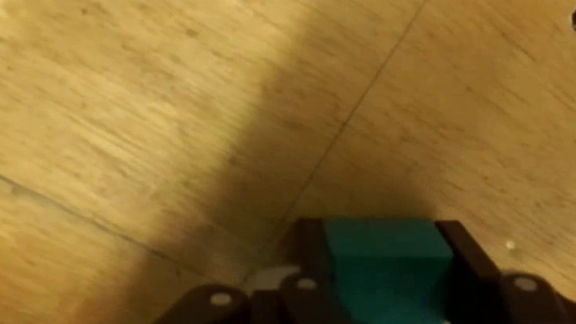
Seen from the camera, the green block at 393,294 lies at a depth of fifteen centimetres.
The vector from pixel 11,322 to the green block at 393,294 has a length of eleven centimetres.
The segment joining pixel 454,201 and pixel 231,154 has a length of seven centimetres.
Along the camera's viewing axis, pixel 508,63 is sixteen centimetres out.
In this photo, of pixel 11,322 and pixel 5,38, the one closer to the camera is pixel 5,38.
